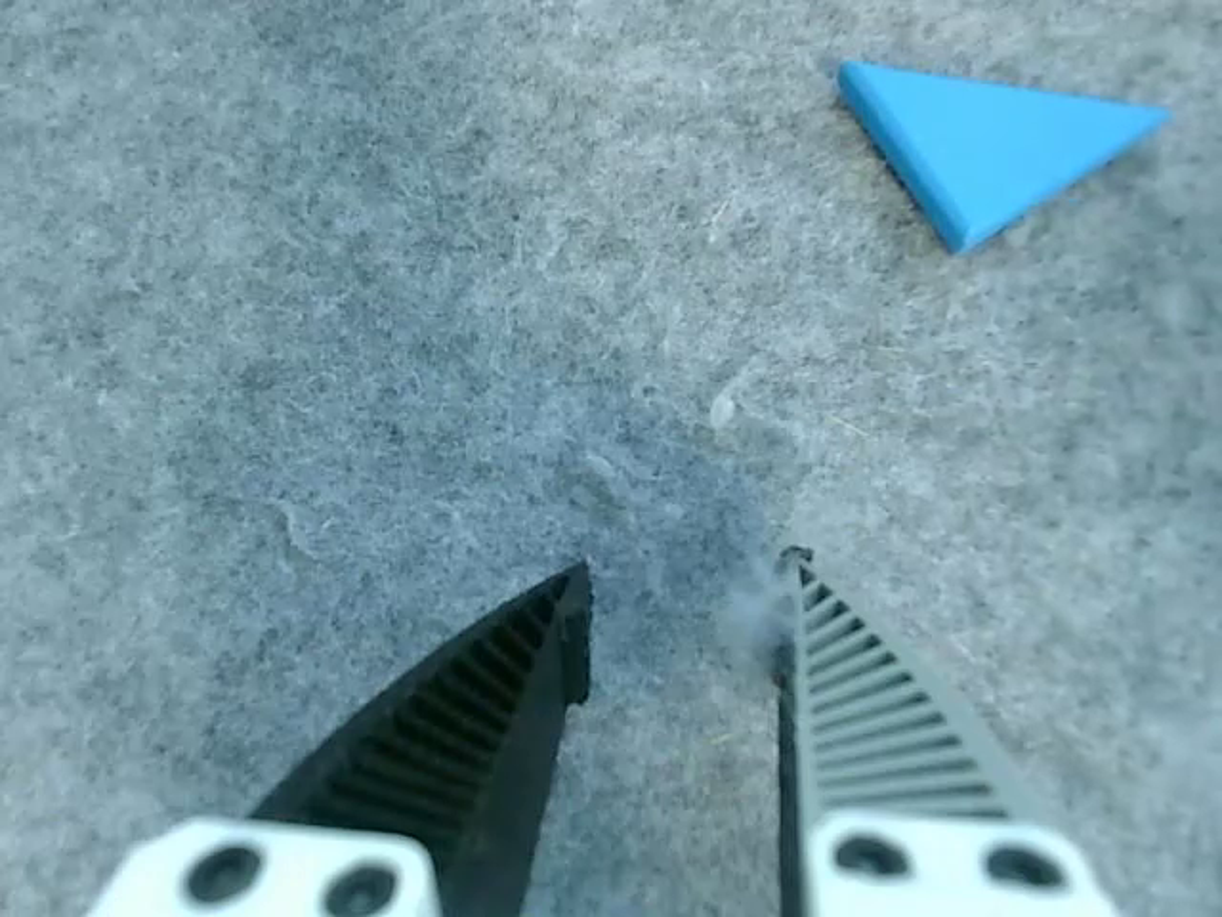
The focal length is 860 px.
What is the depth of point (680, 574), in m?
0.135
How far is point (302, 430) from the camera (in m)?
0.145
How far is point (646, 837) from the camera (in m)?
0.131
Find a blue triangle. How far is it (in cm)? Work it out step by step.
Pixel: (982, 151)
Edges: (981, 241), (1004, 86)
Size in the image = √((1004 - 981)² + (241 - 86)²) = 157 px
Actual size ≈ 2.3 cm
Depth = focal length · actual size / size in the image = 860 · 2.3 / 157 = 12.6 cm
